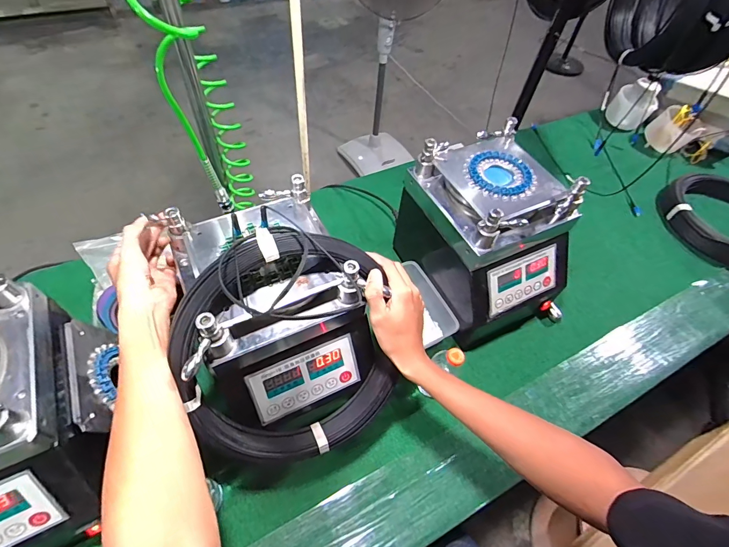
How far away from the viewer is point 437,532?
55.6cm

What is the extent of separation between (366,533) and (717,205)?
1215 mm

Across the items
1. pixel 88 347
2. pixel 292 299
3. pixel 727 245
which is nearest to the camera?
pixel 292 299

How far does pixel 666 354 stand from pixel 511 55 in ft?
2.894

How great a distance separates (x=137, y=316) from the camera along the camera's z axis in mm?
428

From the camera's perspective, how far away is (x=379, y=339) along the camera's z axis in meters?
0.470

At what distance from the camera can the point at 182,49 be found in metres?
0.641

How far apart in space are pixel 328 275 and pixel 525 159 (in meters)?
0.435

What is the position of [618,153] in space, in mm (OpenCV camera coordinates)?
(789, -373, 1153)

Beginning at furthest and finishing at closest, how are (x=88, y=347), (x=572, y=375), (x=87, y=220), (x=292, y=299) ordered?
(x=87, y=220)
(x=572, y=375)
(x=88, y=347)
(x=292, y=299)

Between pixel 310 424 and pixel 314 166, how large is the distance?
179.4 centimetres

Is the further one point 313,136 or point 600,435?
point 313,136

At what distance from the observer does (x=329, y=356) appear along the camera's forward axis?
534 millimetres

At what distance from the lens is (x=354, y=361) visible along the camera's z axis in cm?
55.3

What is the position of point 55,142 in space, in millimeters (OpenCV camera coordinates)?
(-1709, -723, 2052)

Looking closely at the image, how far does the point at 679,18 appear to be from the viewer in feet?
2.587

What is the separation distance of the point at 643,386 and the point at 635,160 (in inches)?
29.96

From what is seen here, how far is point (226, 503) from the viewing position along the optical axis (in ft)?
1.813

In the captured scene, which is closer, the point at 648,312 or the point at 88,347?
the point at 88,347

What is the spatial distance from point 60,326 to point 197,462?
0.335 meters

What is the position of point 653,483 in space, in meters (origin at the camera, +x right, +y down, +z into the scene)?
(0.639, 0.466, 0.822)

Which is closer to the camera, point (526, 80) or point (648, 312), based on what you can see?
point (648, 312)

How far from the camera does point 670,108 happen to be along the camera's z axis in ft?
3.766
